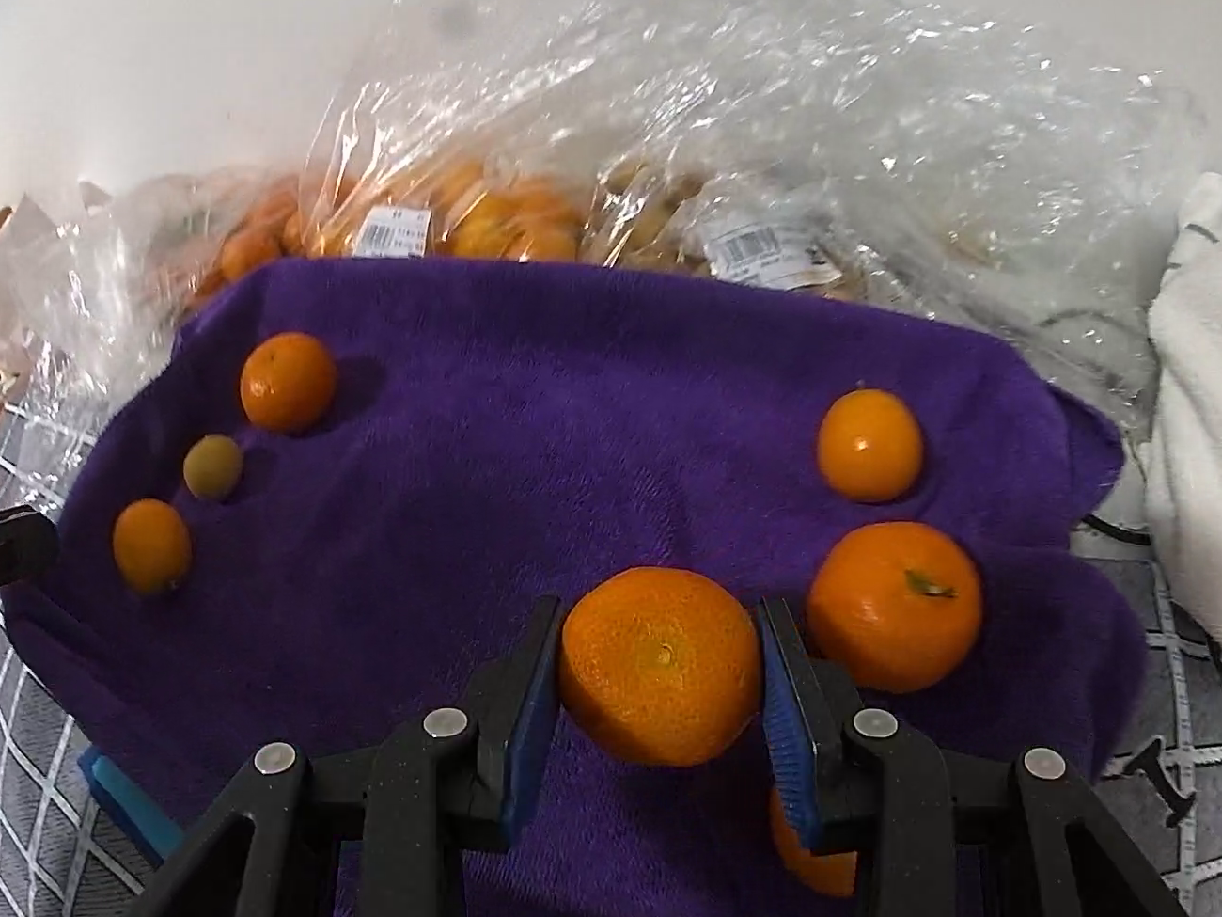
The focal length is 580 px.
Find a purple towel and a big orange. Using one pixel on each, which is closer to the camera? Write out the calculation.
Purple towel: pixel (531, 431), depth: about 19.1 cm
Big orange: pixel (661, 672), depth: about 9.5 cm
Compare the depths: 9.5 < 19.1
Closer: big orange
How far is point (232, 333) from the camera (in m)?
0.206
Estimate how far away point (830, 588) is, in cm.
12.7
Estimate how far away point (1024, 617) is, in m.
0.116
